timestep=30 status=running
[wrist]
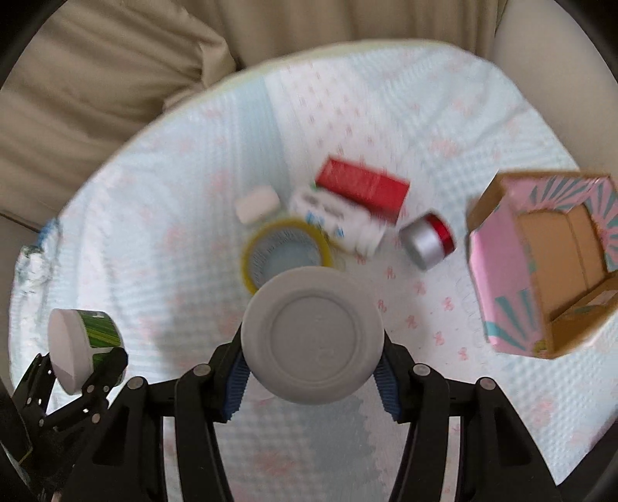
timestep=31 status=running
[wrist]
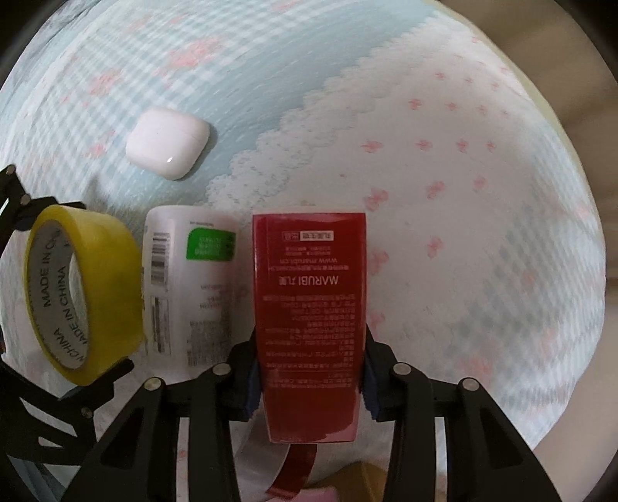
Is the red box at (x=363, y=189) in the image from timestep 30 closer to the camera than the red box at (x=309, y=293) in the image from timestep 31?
No
